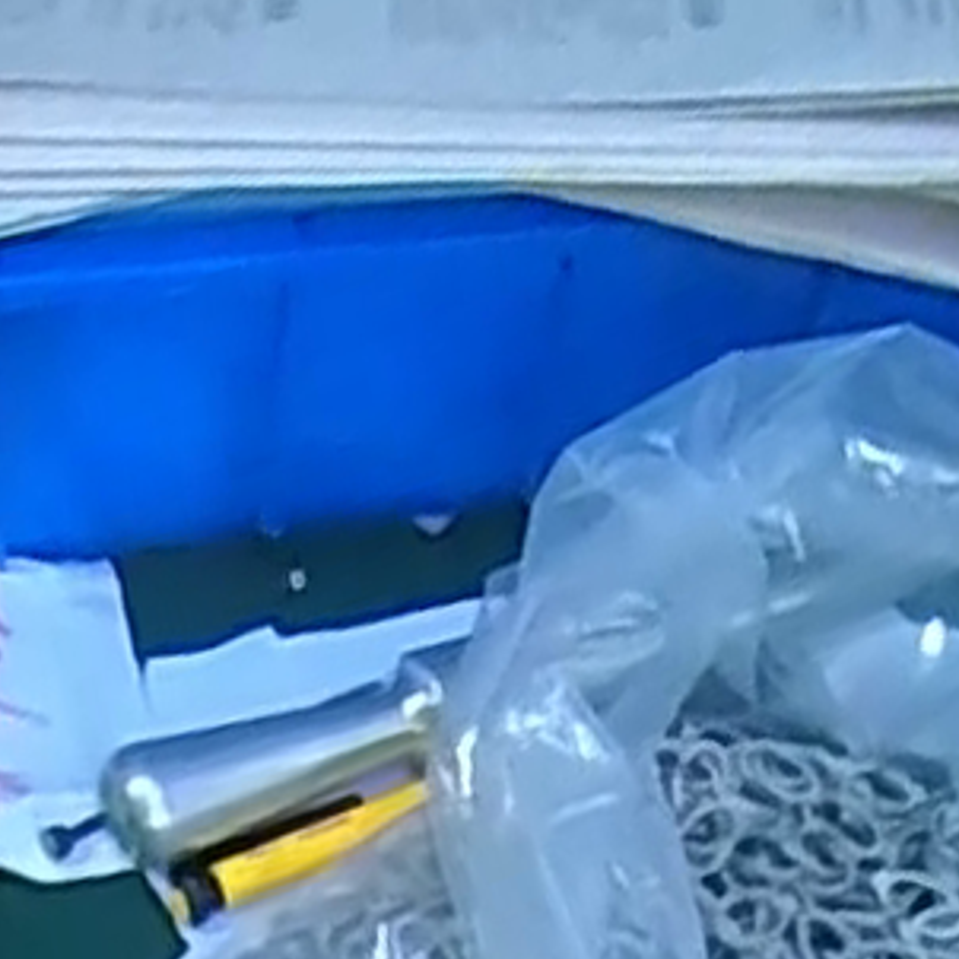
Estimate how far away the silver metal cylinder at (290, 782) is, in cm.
39.5
